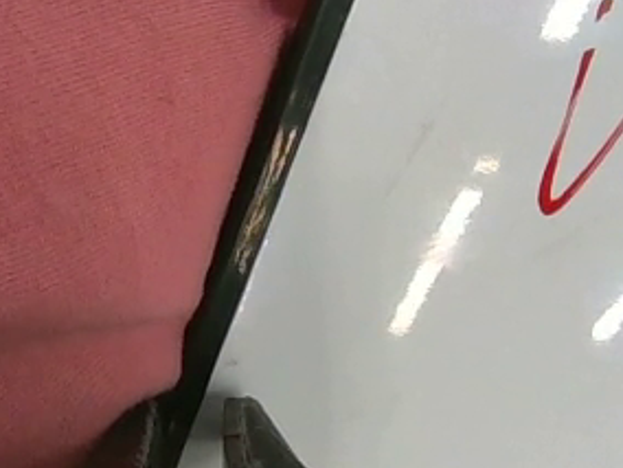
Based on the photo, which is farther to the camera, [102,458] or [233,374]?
[233,374]

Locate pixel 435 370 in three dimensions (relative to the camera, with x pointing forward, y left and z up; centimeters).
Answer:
(17.4, -2.4, -2.7)

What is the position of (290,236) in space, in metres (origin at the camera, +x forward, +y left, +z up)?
(0.155, 0.004, -0.001)

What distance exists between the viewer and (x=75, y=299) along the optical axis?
128 millimetres

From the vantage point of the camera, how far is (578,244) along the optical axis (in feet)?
0.575

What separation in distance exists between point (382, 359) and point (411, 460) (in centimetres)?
2.5

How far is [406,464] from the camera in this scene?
177 millimetres

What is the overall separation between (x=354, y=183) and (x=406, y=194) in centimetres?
1.1

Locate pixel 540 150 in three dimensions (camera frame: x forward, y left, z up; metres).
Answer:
(0.166, -0.042, 0.015)

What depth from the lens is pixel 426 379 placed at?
17.4 cm

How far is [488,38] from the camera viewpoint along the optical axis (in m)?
0.156

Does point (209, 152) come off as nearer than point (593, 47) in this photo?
Yes

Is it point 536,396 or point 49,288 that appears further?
point 536,396

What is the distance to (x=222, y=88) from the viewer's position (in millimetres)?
141

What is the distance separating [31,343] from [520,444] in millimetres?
109

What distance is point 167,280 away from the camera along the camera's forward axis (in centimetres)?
14.0

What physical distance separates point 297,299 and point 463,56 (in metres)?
0.052

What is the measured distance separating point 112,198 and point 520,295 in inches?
3.37

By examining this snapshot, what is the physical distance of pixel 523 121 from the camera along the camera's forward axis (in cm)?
16.4

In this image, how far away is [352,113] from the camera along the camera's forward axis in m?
0.153

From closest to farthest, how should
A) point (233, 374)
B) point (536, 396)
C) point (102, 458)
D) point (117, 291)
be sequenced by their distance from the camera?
point (102, 458) < point (117, 291) < point (233, 374) < point (536, 396)

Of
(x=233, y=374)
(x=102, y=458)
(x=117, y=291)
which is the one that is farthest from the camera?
(x=233, y=374)
